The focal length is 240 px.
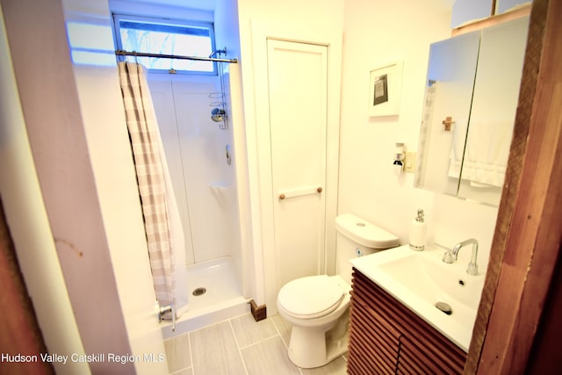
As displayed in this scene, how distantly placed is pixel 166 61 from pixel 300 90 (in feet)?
4.36

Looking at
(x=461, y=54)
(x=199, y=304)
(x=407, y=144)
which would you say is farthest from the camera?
(x=199, y=304)

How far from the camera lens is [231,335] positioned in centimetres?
179

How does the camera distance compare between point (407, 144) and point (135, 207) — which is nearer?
point (135, 207)

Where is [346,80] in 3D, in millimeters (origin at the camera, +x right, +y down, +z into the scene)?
(480, -787, 1769)

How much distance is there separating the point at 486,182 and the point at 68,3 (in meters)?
1.39

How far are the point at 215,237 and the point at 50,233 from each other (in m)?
2.44

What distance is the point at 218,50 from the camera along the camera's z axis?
205 centimetres

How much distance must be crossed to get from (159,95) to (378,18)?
1853 millimetres

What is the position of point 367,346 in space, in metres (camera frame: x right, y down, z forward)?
(0.42, 0.78, 1.18)

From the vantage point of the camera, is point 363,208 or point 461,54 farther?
point 363,208

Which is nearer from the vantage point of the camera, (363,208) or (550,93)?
(550,93)

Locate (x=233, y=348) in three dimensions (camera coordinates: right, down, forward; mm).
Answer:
(-332, 1115, 1672)

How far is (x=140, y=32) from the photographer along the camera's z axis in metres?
2.15

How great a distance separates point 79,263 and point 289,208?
5.09 feet

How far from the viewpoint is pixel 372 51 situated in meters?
1.53

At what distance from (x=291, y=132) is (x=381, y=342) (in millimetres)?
1324

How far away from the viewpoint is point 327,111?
181 centimetres

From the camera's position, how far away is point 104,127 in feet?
1.58

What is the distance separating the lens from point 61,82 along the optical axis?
11.7 inches

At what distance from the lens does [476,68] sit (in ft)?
3.38

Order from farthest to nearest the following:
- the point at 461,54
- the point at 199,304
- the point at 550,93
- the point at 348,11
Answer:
the point at 199,304 > the point at 348,11 > the point at 461,54 > the point at 550,93

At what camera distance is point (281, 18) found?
155cm
